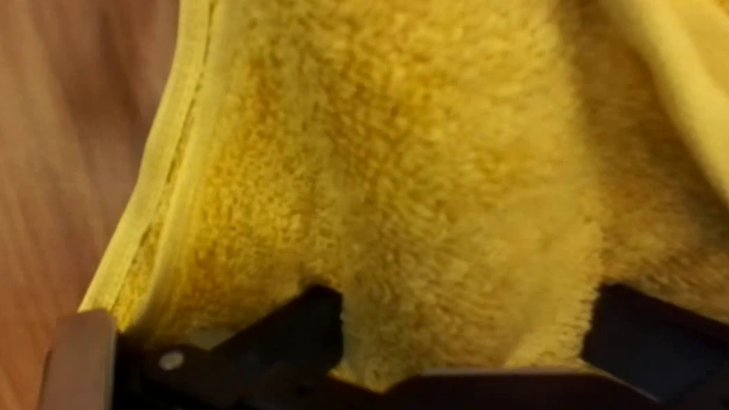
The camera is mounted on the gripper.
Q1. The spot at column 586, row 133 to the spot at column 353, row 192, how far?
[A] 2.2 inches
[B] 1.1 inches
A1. A

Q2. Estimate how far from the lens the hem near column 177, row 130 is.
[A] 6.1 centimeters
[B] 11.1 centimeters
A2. B

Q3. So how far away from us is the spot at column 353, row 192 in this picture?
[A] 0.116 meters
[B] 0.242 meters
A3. A

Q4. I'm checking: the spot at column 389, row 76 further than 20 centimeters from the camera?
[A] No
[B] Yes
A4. A

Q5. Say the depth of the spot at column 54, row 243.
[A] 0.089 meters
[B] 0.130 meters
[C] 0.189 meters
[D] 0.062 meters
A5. B

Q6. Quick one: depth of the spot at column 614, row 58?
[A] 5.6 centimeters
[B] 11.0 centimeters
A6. B

